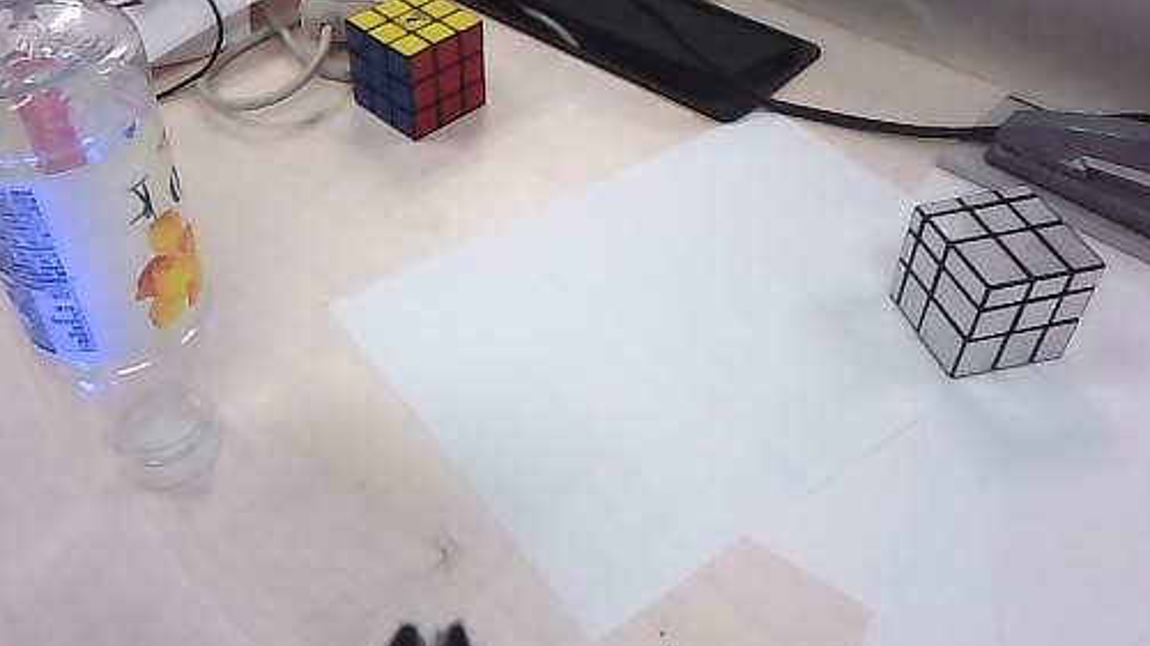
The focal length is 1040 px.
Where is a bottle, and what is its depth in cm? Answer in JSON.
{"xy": [72, 219], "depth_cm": 31.4}
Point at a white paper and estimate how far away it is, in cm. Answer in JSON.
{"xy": [663, 348], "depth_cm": 48.9}
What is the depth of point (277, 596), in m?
0.395
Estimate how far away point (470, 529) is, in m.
0.416
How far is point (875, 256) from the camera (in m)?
0.537
